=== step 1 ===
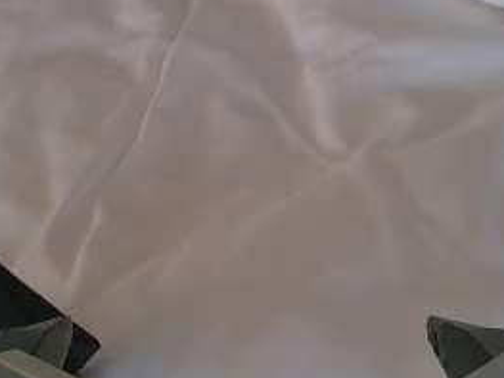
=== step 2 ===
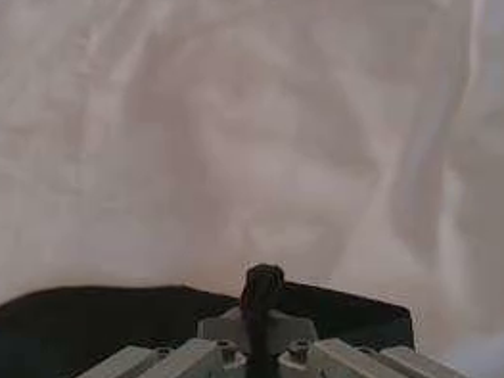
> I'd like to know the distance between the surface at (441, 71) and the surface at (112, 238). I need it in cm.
20.2 cm
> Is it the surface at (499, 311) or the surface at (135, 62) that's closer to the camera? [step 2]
the surface at (499, 311)
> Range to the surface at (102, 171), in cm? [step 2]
46.4 cm
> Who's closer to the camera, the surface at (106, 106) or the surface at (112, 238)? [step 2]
the surface at (112, 238)
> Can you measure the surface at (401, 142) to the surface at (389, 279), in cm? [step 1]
11.2 cm
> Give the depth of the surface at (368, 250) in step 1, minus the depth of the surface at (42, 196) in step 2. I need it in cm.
-13.2 cm
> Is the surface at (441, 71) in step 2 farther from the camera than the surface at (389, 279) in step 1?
yes
